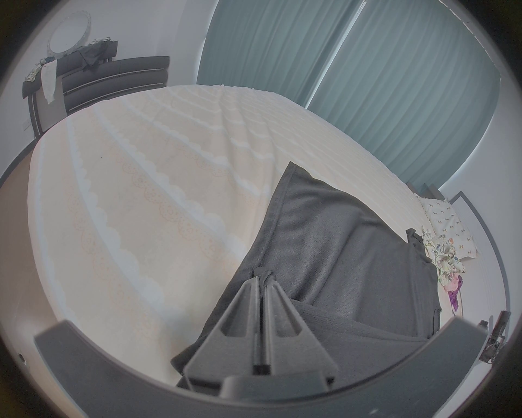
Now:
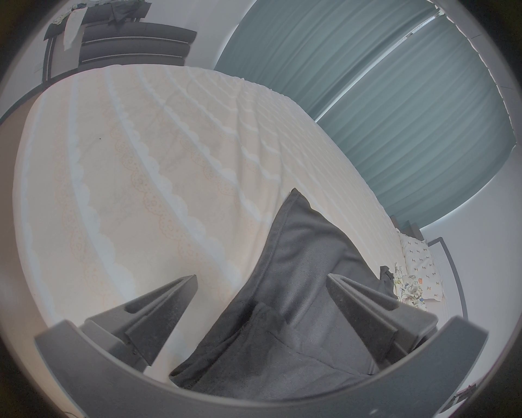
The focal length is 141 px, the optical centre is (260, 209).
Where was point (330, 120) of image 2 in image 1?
[319, 103]
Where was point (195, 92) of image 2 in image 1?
[179, 106]
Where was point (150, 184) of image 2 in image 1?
[149, 181]
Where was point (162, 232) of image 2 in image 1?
[162, 216]
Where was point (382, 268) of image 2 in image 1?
[408, 231]
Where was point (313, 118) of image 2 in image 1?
[302, 105]
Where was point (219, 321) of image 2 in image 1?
[225, 294]
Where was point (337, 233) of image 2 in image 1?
[348, 198]
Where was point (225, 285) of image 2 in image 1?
[229, 257]
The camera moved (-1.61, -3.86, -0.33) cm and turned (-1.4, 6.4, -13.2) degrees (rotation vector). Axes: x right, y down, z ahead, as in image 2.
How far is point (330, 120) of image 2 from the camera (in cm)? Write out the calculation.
Match in image 1: (319, 103)
Lens distortion: too large to triangulate
Estimated depth: about 117.3 cm
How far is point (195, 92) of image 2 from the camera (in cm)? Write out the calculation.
Match in image 1: (179, 106)
Lens distortion: too large to triangulate
Estimated depth: about 25.6 cm
